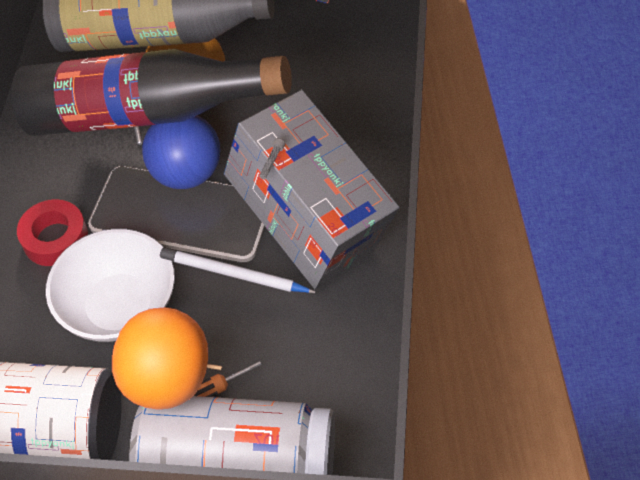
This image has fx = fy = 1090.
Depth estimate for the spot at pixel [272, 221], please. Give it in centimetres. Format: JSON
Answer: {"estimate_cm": 89.4}
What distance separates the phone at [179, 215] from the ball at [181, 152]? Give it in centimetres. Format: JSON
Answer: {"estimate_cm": 6.3}
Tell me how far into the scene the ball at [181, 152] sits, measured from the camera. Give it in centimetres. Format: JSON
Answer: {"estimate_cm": 90.8}
